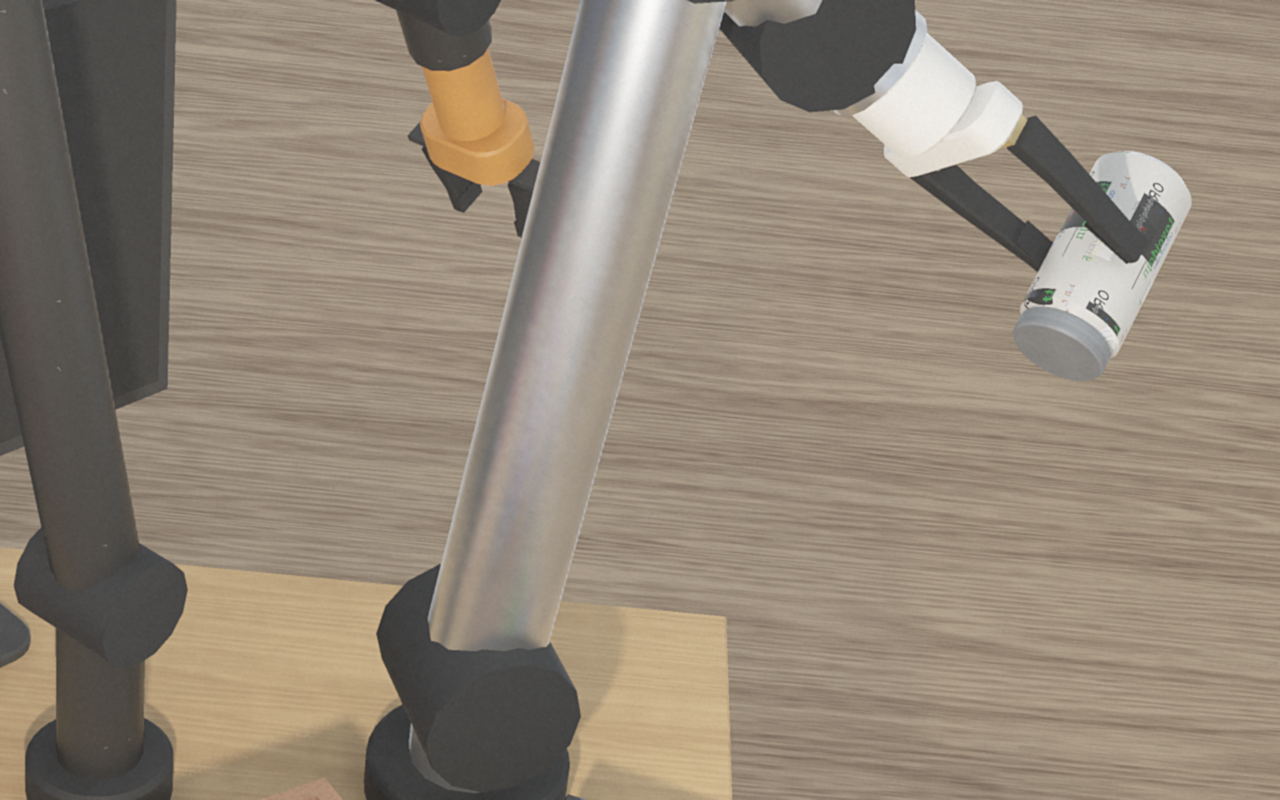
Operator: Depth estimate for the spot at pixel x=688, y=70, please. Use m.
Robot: 1.51 m
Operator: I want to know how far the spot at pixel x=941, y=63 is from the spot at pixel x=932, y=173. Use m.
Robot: 0.10 m
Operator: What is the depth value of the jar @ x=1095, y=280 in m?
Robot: 1.71 m
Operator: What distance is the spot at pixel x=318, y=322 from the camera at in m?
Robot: 3.66 m
